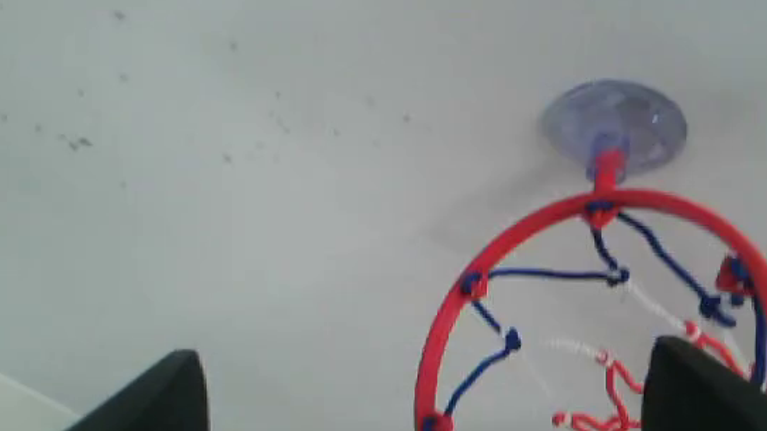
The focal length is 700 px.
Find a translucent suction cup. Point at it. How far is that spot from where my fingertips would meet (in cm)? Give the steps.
Where the fingertips would meet: pixel (420, 392), depth ≈ 12.0 cm
Translucent suction cup: pixel (613, 122), depth ≈ 20.7 cm
Forward = object depth - fingertip depth = 20.7 - 12.0 = 8.7 cm
Right of the fingertips ≈ 5.7 cm
Down from the fingertips ≈ -5.7 cm
Distance = √(forward² + right² + down²) = √(8.7² + 5.7² + (-5.7)²) = 11.9 cm
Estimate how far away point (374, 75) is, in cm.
22.2
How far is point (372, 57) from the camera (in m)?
0.22
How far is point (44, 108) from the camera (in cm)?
28.4
